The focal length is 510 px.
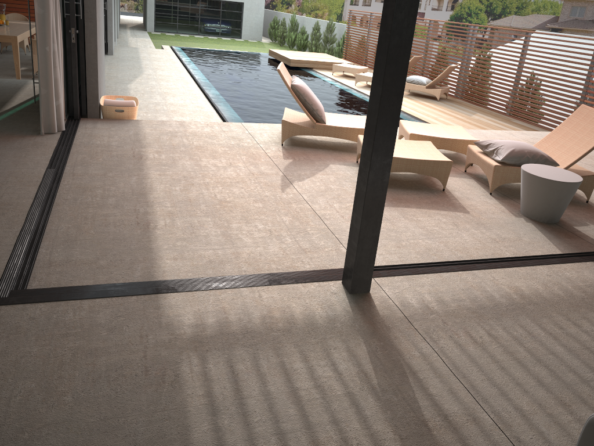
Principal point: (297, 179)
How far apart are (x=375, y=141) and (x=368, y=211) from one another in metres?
0.38

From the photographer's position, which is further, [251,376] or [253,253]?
[253,253]

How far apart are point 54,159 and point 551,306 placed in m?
3.93

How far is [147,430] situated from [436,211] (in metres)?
3.01

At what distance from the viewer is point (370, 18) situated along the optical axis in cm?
1685

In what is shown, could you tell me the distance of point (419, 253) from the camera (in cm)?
347

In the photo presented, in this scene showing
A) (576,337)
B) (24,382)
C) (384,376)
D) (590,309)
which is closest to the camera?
(24,382)

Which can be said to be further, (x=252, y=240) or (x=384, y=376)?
(x=252, y=240)

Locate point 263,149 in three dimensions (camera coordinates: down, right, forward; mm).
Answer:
(-323, -361, 5448)

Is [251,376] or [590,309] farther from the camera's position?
[590,309]

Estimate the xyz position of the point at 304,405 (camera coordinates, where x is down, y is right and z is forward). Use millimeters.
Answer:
(889, 31, 2026)

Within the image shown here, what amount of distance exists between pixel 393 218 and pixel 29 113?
4.29m

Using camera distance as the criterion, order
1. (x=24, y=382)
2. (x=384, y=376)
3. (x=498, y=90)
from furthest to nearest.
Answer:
(x=498, y=90) → (x=384, y=376) → (x=24, y=382)

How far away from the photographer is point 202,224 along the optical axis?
3544 millimetres

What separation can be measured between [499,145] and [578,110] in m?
1.05

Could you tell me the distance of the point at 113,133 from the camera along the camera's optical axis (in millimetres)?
5445

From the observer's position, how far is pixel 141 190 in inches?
158

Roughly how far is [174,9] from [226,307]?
29702mm

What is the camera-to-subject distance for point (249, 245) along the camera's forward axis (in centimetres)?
331

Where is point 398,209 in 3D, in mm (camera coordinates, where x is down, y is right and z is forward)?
(241, 830, 4201)

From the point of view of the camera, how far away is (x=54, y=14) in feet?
16.5

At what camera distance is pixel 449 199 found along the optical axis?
4.56 meters

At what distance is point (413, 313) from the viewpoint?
2727 millimetres
